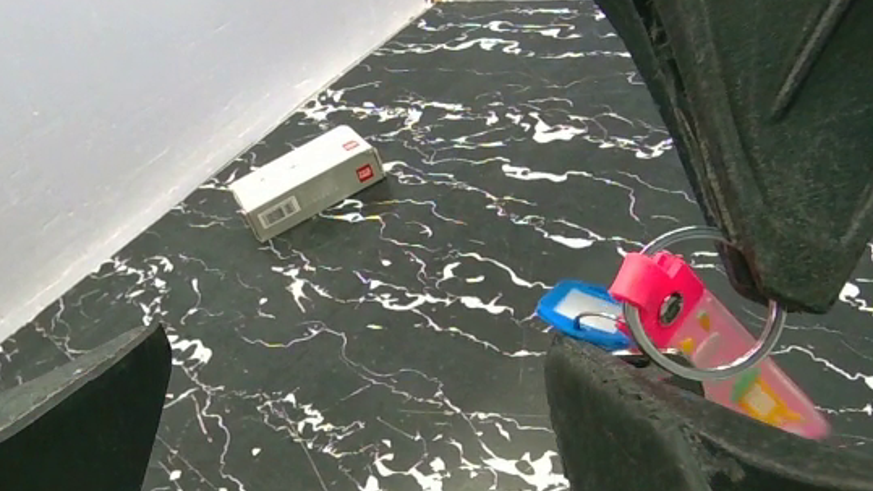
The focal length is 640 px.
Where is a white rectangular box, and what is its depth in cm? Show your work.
Position in the image: (331, 167)
Opposite edges: (245, 213), (371, 147)
Size in pixels = √((371 - 245)² + (213 - 147)²) = 142 px
Physical size ≈ 11.0 cm
Depth = focal length · physical size / size in pixels = 640 · 11.0 / 142 = 49.6 cm
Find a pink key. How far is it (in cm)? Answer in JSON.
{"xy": [687, 321], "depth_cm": 13.0}
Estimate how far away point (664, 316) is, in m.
0.127
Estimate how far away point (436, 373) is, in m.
0.350
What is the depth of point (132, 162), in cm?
59.2
